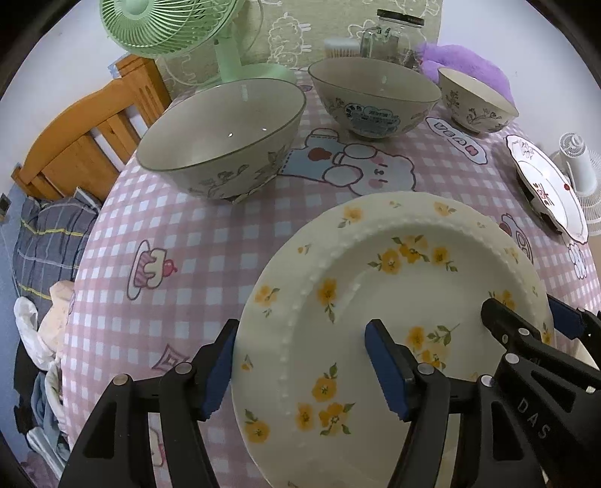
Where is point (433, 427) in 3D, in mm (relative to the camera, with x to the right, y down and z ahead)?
(37, 46, 45)

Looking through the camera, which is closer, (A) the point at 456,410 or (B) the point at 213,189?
(A) the point at 456,410

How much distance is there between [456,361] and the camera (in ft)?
0.355

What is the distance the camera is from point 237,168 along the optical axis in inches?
4.57

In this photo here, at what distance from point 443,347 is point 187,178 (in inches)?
7.01

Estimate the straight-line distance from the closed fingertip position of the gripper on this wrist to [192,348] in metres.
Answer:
0.076

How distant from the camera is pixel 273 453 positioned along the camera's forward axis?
0.075 metres

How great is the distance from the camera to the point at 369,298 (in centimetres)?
12.5

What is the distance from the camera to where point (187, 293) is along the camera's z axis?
0.149m

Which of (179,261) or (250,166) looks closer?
(250,166)

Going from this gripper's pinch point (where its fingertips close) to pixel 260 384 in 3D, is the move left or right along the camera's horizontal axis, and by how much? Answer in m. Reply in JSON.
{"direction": "left", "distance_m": 0.018}

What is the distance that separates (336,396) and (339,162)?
0.597ft

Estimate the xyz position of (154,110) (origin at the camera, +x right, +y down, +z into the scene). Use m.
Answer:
(-0.318, -0.327, 0.338)

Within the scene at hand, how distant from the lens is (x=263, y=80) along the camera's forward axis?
147mm

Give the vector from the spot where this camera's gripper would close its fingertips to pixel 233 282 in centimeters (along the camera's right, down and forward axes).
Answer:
(-4.7, -2.1, 2.0)

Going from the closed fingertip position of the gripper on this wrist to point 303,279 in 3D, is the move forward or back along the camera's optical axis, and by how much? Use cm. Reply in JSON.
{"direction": "back", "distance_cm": 2.1}

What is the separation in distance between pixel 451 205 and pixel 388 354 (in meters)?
0.106

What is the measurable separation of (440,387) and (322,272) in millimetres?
74

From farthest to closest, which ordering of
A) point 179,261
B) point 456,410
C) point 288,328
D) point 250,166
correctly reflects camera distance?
point 179,261
point 250,166
point 288,328
point 456,410

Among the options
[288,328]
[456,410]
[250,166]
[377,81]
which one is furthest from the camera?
[377,81]

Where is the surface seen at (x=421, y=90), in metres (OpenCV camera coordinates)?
(0.118, -0.172, 0.160)

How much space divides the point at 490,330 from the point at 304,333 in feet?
0.377

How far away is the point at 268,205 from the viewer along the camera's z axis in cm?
17.6

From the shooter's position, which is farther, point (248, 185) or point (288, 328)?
point (248, 185)

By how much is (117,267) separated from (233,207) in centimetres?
12.5

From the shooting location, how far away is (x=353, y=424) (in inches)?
3.85

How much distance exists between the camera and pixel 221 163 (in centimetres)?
10.7
